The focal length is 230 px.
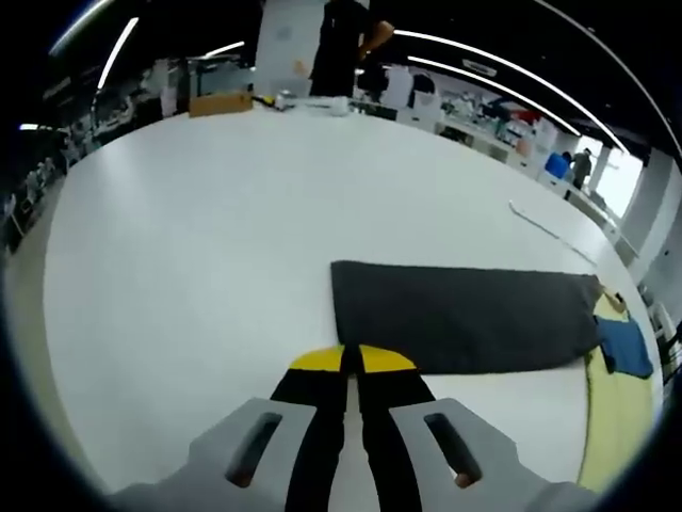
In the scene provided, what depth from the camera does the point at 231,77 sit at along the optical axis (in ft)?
8.276

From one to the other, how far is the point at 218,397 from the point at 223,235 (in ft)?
0.500

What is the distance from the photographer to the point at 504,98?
142.54 inches

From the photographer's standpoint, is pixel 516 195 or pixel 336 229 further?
pixel 516 195

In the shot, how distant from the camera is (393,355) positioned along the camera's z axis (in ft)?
0.330

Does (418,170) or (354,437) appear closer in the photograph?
(354,437)

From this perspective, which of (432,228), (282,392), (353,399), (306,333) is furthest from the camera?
(432,228)

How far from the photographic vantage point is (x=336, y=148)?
46.1cm

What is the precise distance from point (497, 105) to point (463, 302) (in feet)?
20.555

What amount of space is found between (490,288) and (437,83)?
5945 millimetres

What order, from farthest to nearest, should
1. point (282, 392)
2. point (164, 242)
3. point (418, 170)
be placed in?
point (418, 170) > point (164, 242) > point (282, 392)

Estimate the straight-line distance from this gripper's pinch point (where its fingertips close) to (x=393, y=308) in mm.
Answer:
48

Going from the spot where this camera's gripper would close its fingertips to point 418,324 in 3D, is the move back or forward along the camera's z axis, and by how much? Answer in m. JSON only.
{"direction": "forward", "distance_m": 0.024}

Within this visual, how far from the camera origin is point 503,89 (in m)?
3.425

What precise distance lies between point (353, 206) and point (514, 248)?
23.3cm

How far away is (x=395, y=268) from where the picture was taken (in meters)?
0.190

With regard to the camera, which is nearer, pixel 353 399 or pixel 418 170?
pixel 353 399

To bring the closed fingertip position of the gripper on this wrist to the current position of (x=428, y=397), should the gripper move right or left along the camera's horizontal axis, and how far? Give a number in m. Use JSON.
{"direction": "right", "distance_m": 0.032}

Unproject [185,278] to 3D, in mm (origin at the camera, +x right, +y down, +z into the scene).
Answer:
(-135, 22, 149)

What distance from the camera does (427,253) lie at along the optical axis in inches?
8.65

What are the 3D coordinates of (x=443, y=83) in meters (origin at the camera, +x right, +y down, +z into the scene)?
(2.258, -4.075, 3.994)

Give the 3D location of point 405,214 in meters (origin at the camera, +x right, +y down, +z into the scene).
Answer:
(0.068, -0.047, 0.274)

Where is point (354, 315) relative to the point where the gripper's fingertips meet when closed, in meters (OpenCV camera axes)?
(0.005, -0.008, 0.025)

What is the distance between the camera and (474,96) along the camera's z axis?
3.946 meters

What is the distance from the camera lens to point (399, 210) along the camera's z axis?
281mm

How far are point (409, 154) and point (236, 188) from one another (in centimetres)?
41.8

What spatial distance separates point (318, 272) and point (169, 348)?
129 mm
